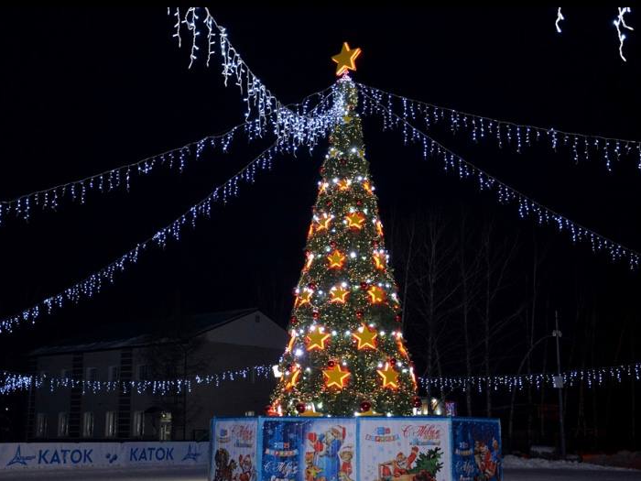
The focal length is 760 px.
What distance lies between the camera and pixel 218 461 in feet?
48.7

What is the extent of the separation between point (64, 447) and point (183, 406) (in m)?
13.7

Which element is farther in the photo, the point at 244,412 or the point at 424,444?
the point at 244,412

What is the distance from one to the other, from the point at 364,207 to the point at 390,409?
4.59 meters

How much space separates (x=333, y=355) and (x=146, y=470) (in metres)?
13.1

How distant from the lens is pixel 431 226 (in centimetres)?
3312

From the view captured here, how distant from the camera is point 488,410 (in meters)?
32.5

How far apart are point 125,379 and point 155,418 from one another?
119 inches

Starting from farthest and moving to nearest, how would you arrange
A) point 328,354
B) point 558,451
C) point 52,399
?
1. point 52,399
2. point 558,451
3. point 328,354

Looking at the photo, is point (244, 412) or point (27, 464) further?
point (244, 412)

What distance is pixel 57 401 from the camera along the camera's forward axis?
48404 millimetres

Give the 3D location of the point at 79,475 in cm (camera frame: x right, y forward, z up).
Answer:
(-771, 2432, -749)

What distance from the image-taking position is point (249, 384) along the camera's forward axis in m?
43.3

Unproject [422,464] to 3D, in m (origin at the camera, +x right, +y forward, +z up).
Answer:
(1.82, 13.53, -4.00)

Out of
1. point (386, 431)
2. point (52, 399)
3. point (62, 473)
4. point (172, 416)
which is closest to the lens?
point (386, 431)

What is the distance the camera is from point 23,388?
173ft

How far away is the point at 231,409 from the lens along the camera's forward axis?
42381 millimetres

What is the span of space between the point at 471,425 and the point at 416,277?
840 inches

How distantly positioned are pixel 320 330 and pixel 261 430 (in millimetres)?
3609

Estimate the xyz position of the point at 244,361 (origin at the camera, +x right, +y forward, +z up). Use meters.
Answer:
(-4.40, 43.75, -6.96)

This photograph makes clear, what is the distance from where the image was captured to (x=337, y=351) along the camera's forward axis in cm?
1679

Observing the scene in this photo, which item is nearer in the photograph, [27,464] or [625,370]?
[27,464]

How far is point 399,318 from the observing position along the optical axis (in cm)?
1750
